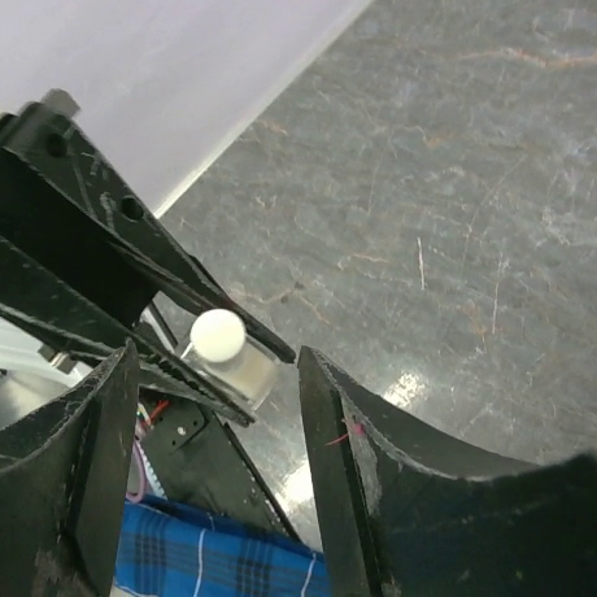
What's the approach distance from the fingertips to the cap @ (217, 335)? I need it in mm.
About 5 mm.
